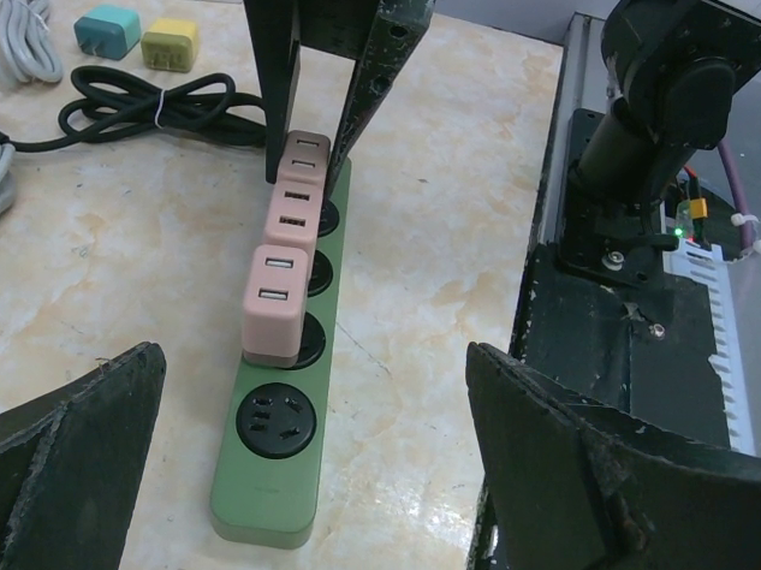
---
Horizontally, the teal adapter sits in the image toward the left.
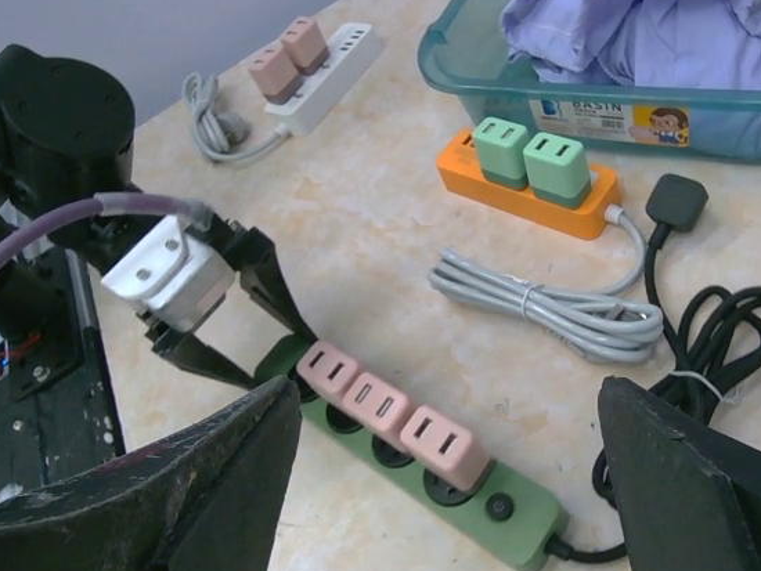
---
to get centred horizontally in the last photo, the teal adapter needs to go left.
